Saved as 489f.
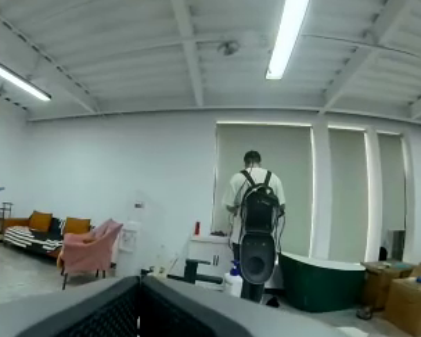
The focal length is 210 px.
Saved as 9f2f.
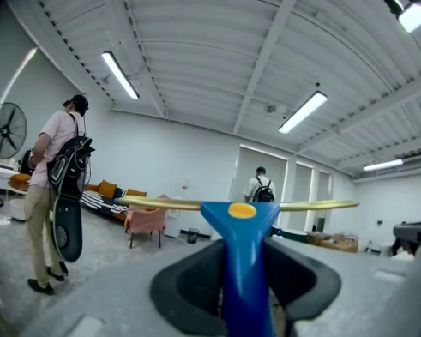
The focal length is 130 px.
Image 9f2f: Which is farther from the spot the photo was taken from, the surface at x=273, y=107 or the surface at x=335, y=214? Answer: The surface at x=335, y=214
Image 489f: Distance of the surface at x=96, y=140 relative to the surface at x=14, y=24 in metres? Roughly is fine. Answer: Approximately 2.3 metres
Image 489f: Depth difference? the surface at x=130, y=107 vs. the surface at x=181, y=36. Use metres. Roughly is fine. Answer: Approximately 1.4 metres
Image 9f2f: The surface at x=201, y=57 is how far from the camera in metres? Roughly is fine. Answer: Approximately 1.6 metres
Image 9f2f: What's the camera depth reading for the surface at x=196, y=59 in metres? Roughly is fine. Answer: Approximately 1.6 metres
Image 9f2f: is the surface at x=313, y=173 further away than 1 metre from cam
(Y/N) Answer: Y
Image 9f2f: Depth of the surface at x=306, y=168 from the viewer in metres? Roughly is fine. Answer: Approximately 3.4 metres
